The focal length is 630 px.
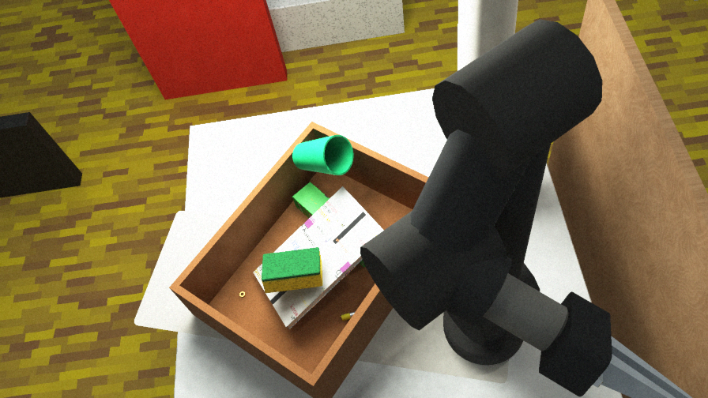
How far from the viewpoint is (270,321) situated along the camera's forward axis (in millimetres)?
1111

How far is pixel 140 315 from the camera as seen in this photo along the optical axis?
45.34 inches

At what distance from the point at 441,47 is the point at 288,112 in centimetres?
119.3

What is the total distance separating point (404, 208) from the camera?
1201mm

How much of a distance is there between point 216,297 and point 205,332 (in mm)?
66

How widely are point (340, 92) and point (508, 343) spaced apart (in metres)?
1.496

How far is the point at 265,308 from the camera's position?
1.126 m

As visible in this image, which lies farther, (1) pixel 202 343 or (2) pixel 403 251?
(1) pixel 202 343

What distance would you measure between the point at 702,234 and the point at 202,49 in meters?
1.779

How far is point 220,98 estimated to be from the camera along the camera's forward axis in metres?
2.393

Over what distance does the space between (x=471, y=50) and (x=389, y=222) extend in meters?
0.397

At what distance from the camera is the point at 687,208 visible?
0.927 meters

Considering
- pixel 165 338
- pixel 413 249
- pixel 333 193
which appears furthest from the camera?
pixel 165 338

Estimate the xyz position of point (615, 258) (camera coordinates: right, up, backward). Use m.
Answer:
(0.522, -0.119, -1.256)

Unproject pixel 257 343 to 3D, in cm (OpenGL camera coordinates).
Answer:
(-14.7, -22.3, -96.8)

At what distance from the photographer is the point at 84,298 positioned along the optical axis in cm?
200.2

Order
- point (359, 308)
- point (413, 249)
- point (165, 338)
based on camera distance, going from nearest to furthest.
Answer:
point (413, 249), point (359, 308), point (165, 338)

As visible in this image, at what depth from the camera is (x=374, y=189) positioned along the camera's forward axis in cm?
122.6

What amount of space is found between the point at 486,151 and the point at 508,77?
68 mm

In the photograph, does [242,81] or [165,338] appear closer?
[165,338]

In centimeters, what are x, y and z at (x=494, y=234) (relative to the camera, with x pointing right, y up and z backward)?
(13.7, -3.4, -61.8)

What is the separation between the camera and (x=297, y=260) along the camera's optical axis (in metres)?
1.042

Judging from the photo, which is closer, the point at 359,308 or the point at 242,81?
the point at 359,308
